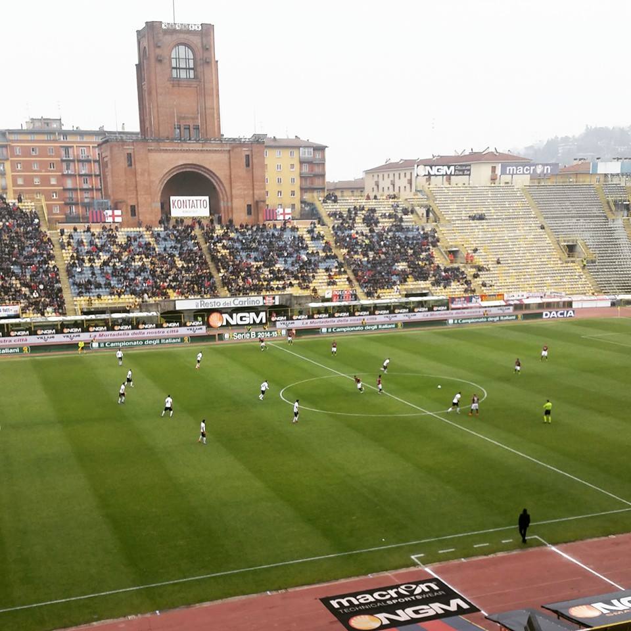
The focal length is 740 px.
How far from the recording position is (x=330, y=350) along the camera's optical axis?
5534 centimetres

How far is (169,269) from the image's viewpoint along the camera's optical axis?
70375 mm

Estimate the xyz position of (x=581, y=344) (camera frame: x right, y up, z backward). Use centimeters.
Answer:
(1976, -217, -5509)

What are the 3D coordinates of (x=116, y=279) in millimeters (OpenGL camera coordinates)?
(-18325, 3362, -68312)

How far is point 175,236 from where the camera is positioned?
247 feet

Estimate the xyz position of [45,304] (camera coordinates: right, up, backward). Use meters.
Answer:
(-22.84, 0.92, -62.75)

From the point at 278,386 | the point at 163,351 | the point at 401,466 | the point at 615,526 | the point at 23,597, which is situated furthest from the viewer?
the point at 163,351

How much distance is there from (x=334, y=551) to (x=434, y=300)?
5082 cm

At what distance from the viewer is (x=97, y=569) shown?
21203 mm

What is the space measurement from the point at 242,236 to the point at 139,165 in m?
13.2

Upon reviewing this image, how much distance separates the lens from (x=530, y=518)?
80.6 feet

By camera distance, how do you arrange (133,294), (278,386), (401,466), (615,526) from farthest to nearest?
(133,294) → (278,386) → (401,466) → (615,526)

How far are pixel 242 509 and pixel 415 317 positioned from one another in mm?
45147

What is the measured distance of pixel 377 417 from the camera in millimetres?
36594

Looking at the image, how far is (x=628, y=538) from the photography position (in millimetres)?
23188

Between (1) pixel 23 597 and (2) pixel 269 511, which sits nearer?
(1) pixel 23 597

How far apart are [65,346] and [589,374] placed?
37966mm

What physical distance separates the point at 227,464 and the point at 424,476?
308 inches

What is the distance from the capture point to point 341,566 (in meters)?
21.5

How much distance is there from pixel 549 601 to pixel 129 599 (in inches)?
436

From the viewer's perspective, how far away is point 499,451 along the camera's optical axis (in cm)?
3116

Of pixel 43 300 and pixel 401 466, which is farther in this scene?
pixel 43 300

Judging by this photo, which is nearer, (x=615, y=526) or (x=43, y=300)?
(x=615, y=526)
